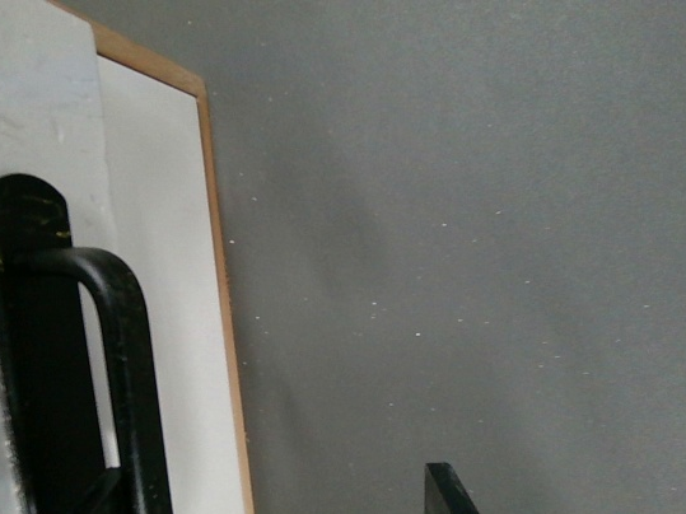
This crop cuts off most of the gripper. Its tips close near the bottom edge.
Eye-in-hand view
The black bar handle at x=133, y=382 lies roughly 6.8 centimetres from the fingertips.
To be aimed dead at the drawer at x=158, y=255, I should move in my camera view up.
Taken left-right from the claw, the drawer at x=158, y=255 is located 6.5 centimetres left.
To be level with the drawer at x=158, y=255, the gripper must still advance 8.1 centimetres.
